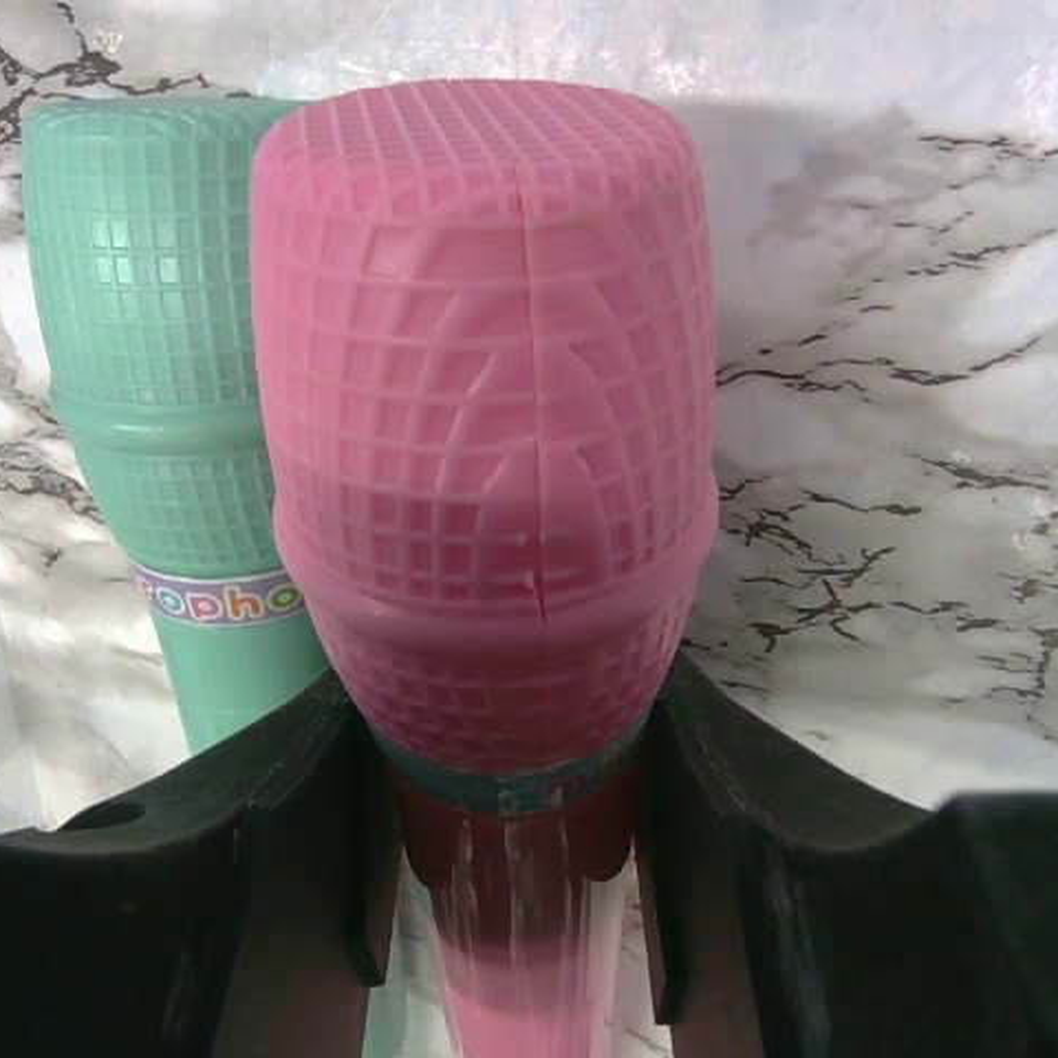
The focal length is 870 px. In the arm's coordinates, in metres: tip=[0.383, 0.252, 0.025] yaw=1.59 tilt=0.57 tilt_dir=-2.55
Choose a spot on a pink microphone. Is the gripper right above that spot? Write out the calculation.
Pink microphone: pixel (486, 276)
Spot straight below the gripper: (540, 623)
Offset right in the picture ~ 0.023 m (measured in the arm's xy plane; from this camera angle, the point appears left of the landing spot)
Offset up in the picture ~ 0.070 m
Picture right, in the arm's axes = (cos(yaw), sin(yaw)) = (cos(1.59), sin(1.59)) = (-0.019, 1.000)
Picture up, in the arm's axes = (-sin(yaw), cos(yaw)) = (-1.000, -0.019)
Move = offset right * picture right + offset up * picture up = 0.023 * (-0.019, 1.000) + 0.070 * (-1.000, -0.019) = (-0.070, 0.022) m
Goal = tip + move = (0.383, 0.252) + (-0.070, 0.022) = (0.313, 0.274) m
Distance to move = sqrt((-0.070)**2 + 0.022**2) = 0.073 m
Lined up (within 0.02 m)? 0.073 >= 0.02, so no
